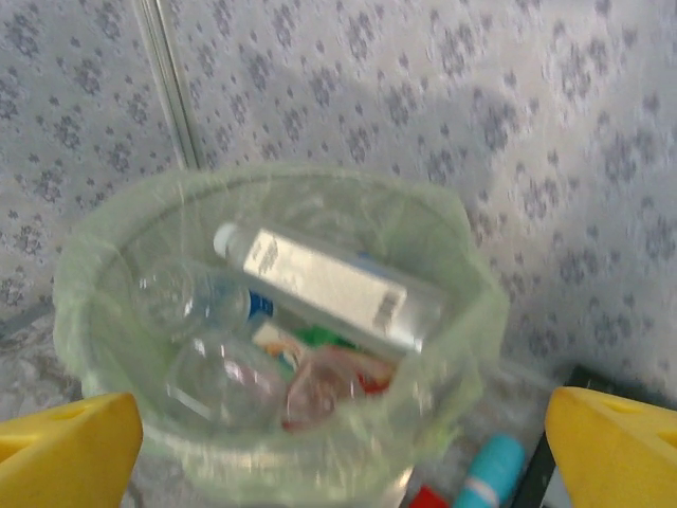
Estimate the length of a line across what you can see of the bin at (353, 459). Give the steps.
Real size ≈ 24.8 cm
Edge pixels: (55, 327), (499, 343)
Size in pixels = √((499 − 55)² + (343 − 327)²) = 444 px
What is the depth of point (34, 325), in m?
0.614
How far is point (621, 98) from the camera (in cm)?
34.4
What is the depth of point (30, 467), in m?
0.063
